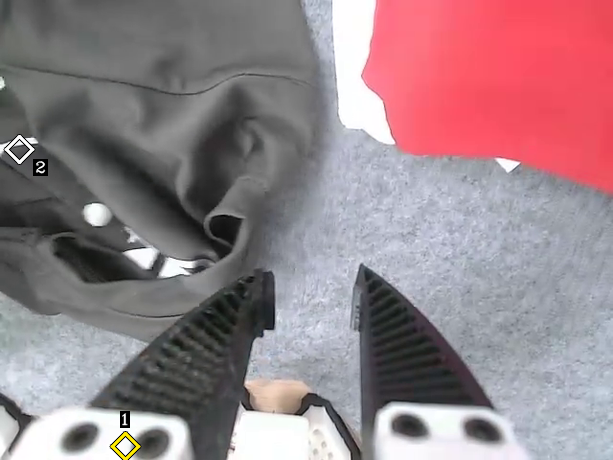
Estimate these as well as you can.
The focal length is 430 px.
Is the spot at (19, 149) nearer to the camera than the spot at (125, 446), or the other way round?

The spot at (125, 446)

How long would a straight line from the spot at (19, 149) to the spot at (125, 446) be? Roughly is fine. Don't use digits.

One hundred ninety-six millimetres

